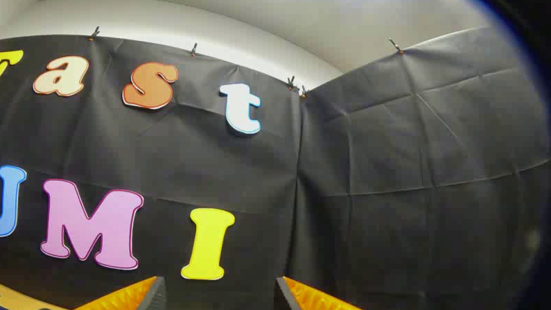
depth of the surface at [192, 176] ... 78.3 centimetres
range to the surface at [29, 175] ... 39.6 centimetres
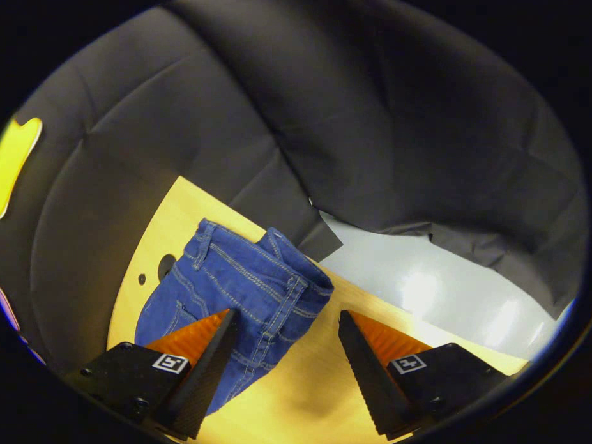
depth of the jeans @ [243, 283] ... 17.5 centimetres
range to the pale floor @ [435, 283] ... 81.8 centimetres
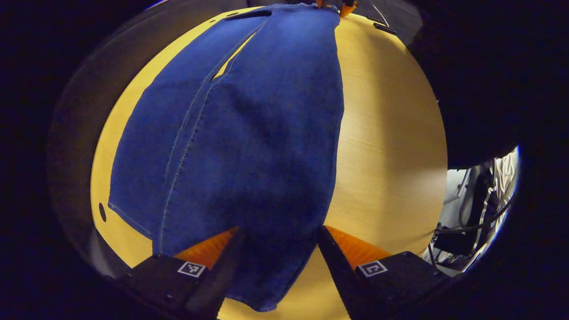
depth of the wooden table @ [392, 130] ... 17.8 centimetres
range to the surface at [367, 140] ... 17.7 centimetres
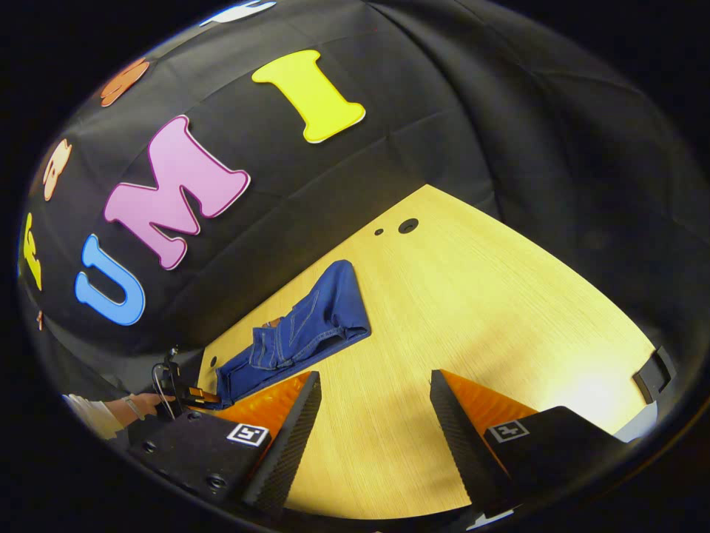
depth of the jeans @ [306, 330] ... 45.4 centimetres
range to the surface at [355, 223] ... 70.9 centimetres
